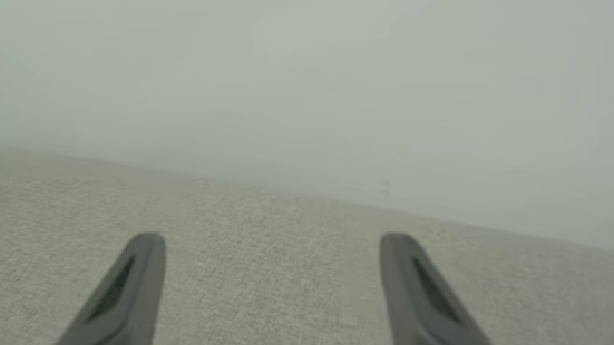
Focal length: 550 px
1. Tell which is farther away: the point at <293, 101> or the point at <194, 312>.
point at <293, 101>
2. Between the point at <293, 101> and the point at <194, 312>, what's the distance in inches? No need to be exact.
12
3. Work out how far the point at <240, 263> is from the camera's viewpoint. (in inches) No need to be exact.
11
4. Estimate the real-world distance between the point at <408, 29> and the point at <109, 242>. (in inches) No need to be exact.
12
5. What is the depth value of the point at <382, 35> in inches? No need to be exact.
19
